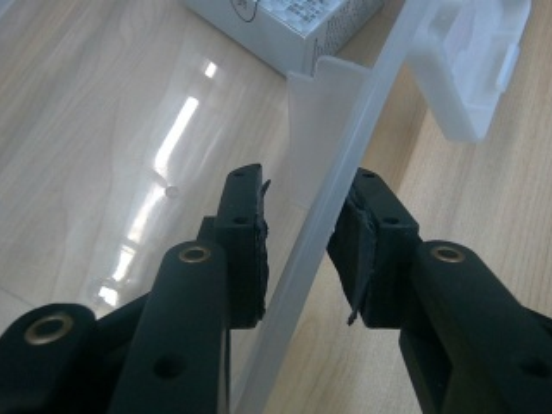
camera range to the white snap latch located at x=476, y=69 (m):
0.13
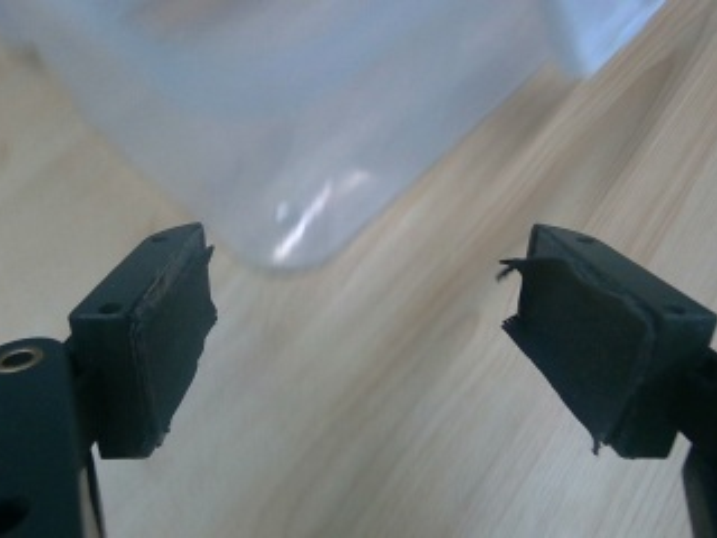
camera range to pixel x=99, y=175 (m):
0.22
